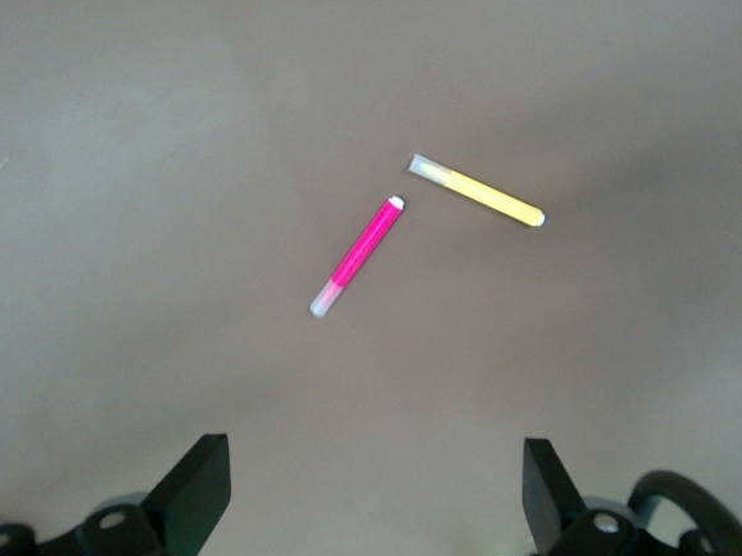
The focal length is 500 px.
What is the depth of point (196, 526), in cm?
12.7
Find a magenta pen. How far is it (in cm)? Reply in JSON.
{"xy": [391, 209], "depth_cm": 44.5}
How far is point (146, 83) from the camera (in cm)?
40.3
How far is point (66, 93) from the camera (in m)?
0.40
